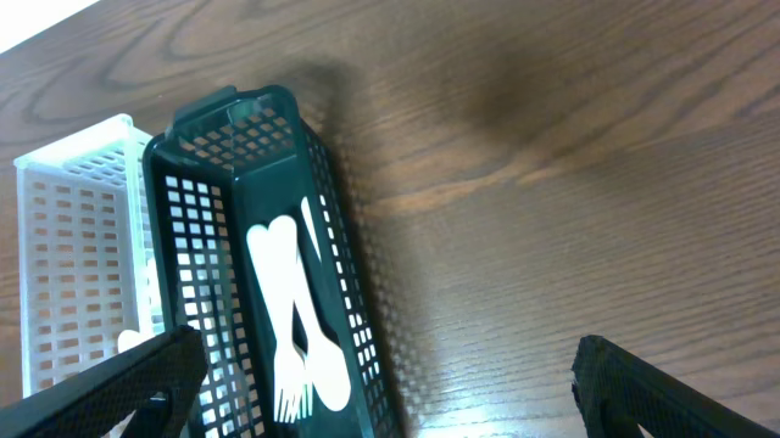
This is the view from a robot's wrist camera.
Prompt: Is the black basket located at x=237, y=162 left or right of the robot hand? Return JSON.
Response: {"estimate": "left"}

Prompt: Which way to the white utensil located at x=272, y=250 from the tool tip, left or right? Return JSON.
Response: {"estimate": "left"}

Prompt: If we only count the gripper's forward direction, how far is the white utensil located at x=272, y=250 from the fingertips? Measure in centimeters. Return JSON.
Response: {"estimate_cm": 21.1}

